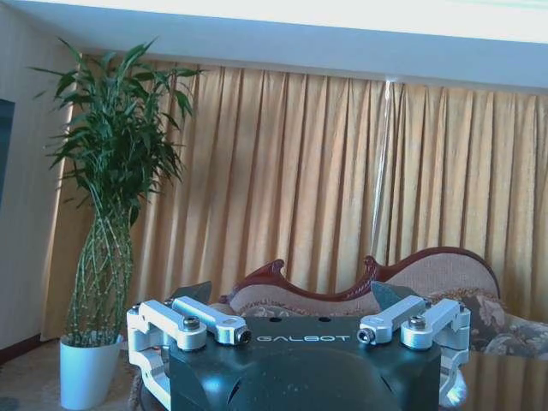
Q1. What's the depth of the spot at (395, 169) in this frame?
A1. 2.67 m

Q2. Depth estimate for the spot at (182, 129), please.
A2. 2.70 m

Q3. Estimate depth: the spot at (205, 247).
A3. 2.68 m

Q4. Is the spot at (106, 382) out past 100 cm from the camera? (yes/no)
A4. yes

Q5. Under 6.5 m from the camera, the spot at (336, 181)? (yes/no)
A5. yes

